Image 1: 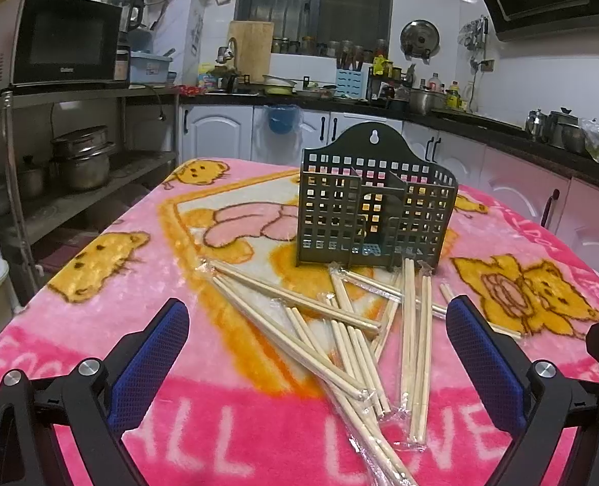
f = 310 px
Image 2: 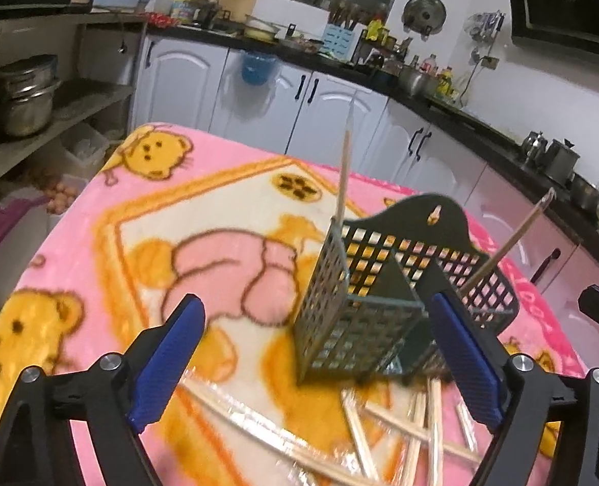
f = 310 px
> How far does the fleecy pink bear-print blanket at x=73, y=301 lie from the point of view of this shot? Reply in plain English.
From the lens, the fleecy pink bear-print blanket at x=73, y=301 is about 0.225 meters away.
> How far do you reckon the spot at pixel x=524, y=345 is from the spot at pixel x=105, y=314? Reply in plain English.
The distance of the spot at pixel x=524, y=345 from the spot at pixel x=105, y=314 is about 0.522 meters.
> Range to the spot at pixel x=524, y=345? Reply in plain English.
Along the camera's viewing axis, the spot at pixel x=524, y=345 is 0.360 meters out.
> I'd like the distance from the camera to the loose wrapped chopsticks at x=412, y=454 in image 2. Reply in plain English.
The camera is separated from the loose wrapped chopsticks at x=412, y=454 in image 2 by 0.208 meters.
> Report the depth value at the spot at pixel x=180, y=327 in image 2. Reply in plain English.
In camera coordinates, the spot at pixel x=180, y=327 in image 2 has a depth of 0.098 meters.
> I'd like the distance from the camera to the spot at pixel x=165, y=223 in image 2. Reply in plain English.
The spot at pixel x=165, y=223 in image 2 is at a depth of 0.352 meters.
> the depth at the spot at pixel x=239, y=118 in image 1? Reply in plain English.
The spot at pixel x=239, y=118 in image 1 lies at roughly 1.567 meters from the camera.
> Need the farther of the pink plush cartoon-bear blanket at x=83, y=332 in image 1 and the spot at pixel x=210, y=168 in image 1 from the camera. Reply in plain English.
Between the pink plush cartoon-bear blanket at x=83, y=332 in image 1 and the spot at pixel x=210, y=168 in image 1, the object deeper in the scene is the spot at pixel x=210, y=168 in image 1.
